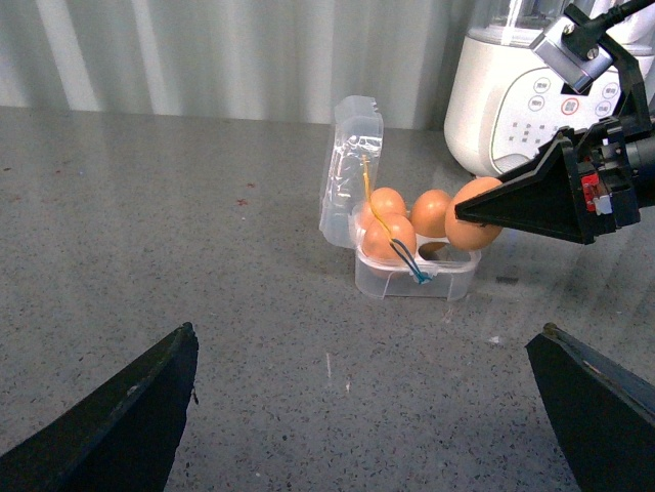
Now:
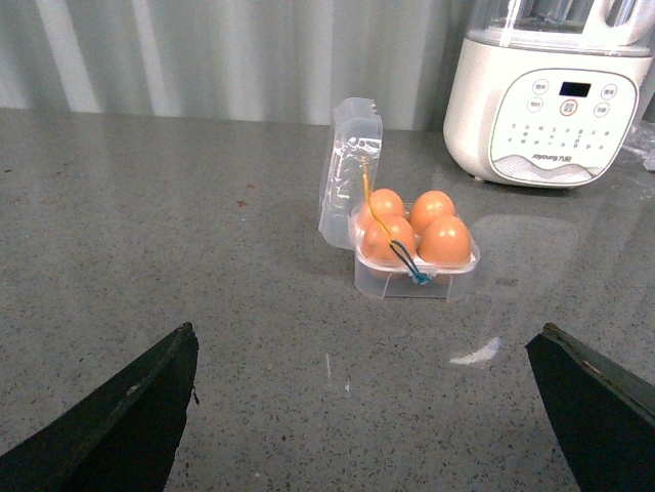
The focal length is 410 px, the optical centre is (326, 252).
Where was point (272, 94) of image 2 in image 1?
[272, 93]
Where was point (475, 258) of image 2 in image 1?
[476, 257]
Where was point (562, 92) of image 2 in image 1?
[563, 91]
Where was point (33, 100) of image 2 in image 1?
[32, 99]
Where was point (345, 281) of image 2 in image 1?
[346, 280]
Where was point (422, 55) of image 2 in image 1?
[422, 54]
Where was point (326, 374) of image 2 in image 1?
[327, 373]
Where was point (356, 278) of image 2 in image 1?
[357, 277]
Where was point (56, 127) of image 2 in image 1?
[56, 126]
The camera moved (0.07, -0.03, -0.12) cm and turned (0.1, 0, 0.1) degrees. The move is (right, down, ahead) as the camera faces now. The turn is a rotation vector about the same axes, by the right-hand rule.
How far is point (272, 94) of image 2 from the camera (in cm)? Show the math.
In image 1: (272, 93)
Lens distortion: small
Without the rotation = (272, 93) rotated by (-0.1, 0, -0.1) degrees = (272, 94)
Disparity in x = 272 - 272 = 0 px, too small to triangulate
Depth ≈ 73.4 cm
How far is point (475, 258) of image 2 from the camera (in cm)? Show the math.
In image 1: (476, 257)
Lens distortion: small
Without the rotation = (476, 257) rotated by (-0.1, 0, -0.1) degrees = (476, 257)
Disparity in x = 476 - 475 = 1 px, too small to triangulate
Depth ≈ 32.6 cm
